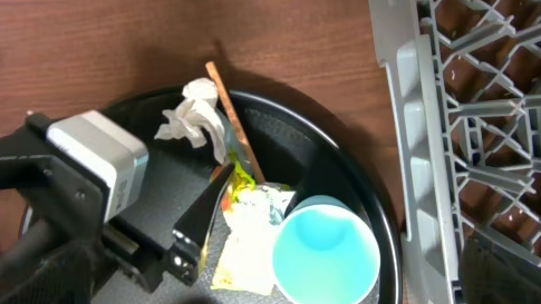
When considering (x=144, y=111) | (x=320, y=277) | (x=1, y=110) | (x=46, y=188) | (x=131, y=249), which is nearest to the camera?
(x=46, y=188)

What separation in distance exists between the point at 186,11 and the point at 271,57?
0.093 metres

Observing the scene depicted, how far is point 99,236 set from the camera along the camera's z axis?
0.626 ft

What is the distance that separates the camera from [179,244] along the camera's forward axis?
8.75 inches

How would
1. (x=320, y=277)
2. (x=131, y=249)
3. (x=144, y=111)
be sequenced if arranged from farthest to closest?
(x=144, y=111) → (x=320, y=277) → (x=131, y=249)

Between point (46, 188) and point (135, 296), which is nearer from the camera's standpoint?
point (46, 188)

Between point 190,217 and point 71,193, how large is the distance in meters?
0.072

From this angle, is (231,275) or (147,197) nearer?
(231,275)

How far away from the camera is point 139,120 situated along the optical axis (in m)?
0.347

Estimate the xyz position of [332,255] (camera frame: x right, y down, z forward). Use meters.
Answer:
(0.054, 0.089, 0.315)

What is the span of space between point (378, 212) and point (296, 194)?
74mm

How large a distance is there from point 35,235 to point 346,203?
9.36 inches

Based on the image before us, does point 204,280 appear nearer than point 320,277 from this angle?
No

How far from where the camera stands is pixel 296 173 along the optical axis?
33.5 cm

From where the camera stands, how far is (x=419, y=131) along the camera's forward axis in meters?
0.263

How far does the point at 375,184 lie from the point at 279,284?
121 mm

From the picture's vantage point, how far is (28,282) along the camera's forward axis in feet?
0.242

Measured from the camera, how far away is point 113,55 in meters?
0.350

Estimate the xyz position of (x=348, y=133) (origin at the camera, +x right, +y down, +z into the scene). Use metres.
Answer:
(0.072, -0.018, 0.331)

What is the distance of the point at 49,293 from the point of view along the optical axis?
0.253 ft

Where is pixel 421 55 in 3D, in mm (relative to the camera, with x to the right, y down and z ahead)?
(95, -61, 224)

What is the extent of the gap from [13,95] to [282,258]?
0.315 metres

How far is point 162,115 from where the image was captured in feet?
1.127
